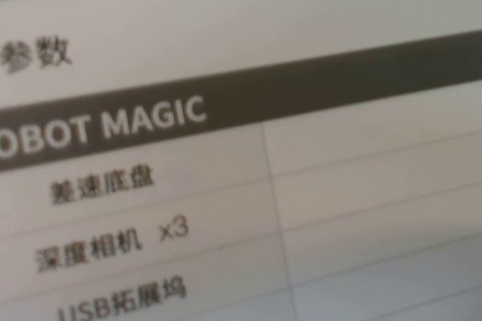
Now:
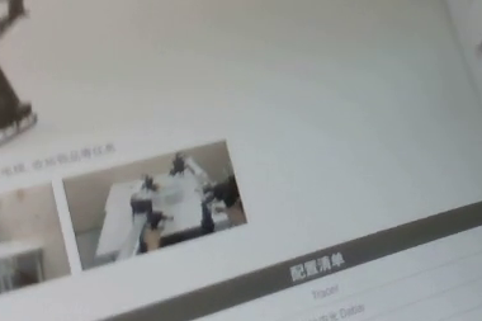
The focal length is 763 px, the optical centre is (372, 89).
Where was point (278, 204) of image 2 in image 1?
out of view
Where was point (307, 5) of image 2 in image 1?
out of view
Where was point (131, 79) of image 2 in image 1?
out of view
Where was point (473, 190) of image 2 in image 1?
out of view
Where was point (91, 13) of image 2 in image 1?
out of view
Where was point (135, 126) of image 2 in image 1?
out of view
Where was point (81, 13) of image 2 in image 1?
out of view
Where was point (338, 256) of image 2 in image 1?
out of view
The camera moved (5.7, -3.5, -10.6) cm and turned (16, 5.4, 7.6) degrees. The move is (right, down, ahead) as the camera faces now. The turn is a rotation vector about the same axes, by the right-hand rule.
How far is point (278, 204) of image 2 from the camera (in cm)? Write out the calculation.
Same point in image 1: out of view, so can't triangulate
Estimated depth ≈ 24.4 cm
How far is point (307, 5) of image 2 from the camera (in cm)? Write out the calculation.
Same point in image 1: out of view, so can't triangulate
Estimated depth ≈ 27.1 cm
